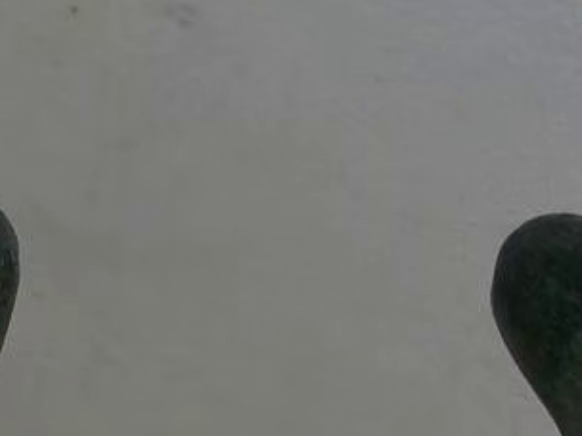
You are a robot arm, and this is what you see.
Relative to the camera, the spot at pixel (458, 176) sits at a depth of 50cm.
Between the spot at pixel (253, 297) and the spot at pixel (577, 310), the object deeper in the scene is the spot at pixel (253, 297).
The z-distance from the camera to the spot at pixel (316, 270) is 55cm.
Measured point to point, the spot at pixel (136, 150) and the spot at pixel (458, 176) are 21cm apart.
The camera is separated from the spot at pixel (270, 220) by 54cm.
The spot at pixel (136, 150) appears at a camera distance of 53cm.
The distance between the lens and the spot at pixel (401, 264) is 53cm.
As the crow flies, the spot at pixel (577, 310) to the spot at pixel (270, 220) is 45cm.
